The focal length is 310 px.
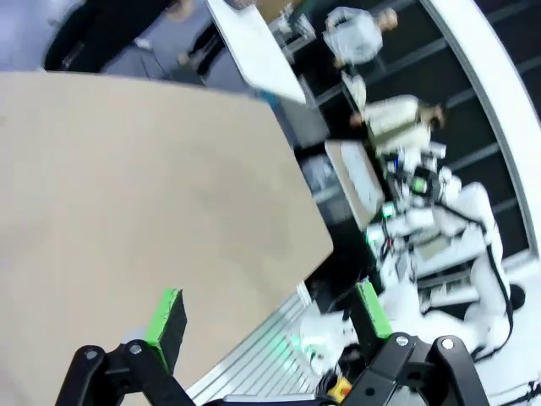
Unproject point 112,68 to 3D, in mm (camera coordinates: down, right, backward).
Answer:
(-890, -1002, -1637)

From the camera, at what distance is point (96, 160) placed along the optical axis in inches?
17.78

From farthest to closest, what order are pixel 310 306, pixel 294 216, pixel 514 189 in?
pixel 514 189 → pixel 310 306 → pixel 294 216

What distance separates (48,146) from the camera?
38.0 cm

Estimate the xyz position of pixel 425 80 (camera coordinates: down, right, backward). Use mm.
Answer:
(-1845, 2259, -3800)

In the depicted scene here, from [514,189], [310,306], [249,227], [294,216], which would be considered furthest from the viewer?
[514,189]

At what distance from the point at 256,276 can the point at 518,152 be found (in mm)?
4338

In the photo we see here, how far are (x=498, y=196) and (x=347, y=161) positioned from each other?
9.931ft

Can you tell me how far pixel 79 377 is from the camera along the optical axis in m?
0.077

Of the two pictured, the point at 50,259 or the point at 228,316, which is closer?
the point at 50,259

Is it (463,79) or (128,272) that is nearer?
(128,272)

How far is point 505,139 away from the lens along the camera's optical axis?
3.273m

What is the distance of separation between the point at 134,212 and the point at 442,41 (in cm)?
474.1

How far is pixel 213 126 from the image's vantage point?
76.6 centimetres

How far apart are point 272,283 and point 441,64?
4.407 metres

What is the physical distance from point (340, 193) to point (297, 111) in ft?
5.800

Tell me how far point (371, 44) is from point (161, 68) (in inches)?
77.34

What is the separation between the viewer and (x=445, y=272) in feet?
13.937

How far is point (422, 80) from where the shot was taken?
3.831 metres

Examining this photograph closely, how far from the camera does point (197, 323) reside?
50.8cm

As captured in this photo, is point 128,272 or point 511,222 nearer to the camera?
point 128,272

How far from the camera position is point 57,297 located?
326 mm

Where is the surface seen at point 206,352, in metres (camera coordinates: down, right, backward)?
(0.256, -0.113, -0.496)
